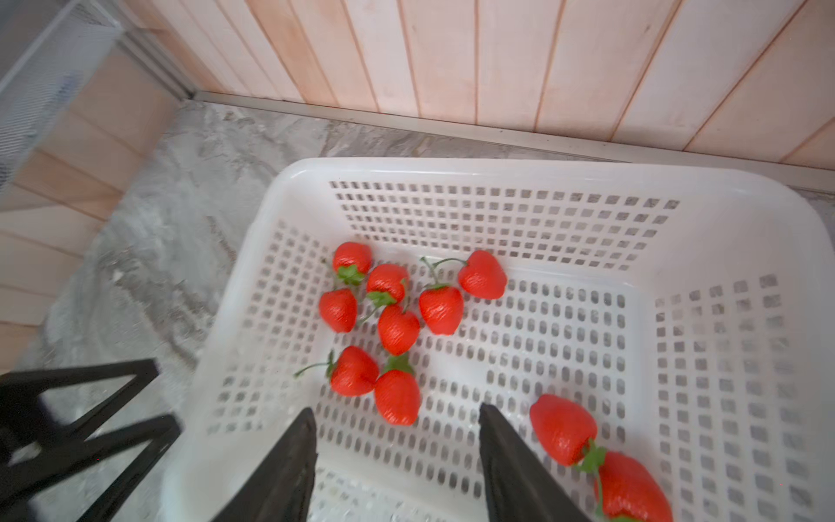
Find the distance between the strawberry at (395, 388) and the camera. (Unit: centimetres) That's 23.8 centimetres.
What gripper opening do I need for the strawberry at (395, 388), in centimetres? 3.8 centimetres or so.
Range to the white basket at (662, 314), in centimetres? It's 22.9 centimetres away.
